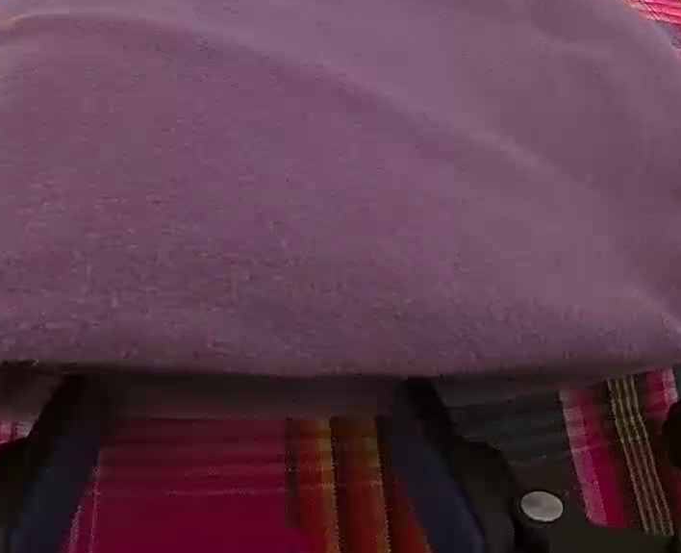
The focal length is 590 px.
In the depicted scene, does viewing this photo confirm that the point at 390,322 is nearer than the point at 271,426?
Yes

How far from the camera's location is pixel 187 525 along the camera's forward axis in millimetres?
109

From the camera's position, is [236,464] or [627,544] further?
[236,464]

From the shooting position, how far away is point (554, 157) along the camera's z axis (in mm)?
130

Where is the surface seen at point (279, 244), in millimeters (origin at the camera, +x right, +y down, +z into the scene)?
(-9, -5, 90)

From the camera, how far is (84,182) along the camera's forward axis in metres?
0.087

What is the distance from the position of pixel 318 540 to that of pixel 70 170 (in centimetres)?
8.5

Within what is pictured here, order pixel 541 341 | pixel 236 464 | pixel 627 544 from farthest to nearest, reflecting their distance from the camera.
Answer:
pixel 236 464, pixel 541 341, pixel 627 544

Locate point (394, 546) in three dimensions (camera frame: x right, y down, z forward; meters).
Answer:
(0.013, 0.056, 0.114)

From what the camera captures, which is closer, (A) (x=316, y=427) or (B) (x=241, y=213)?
(B) (x=241, y=213)

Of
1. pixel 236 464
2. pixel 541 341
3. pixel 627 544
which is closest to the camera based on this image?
pixel 627 544

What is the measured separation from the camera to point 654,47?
164 millimetres

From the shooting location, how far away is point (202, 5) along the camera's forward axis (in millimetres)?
126

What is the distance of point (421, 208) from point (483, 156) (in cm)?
2.6

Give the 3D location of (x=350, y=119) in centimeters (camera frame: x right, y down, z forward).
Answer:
(0.2, -3.0, 11.3)

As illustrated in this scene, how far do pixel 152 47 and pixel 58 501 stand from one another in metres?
0.088

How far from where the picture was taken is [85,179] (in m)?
0.087

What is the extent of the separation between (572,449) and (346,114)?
0.307ft

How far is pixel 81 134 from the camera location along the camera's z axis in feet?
0.303

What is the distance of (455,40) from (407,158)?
5.6 centimetres

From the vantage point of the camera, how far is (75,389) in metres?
0.095

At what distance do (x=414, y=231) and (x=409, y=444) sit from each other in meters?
0.037

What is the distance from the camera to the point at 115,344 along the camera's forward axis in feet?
0.246
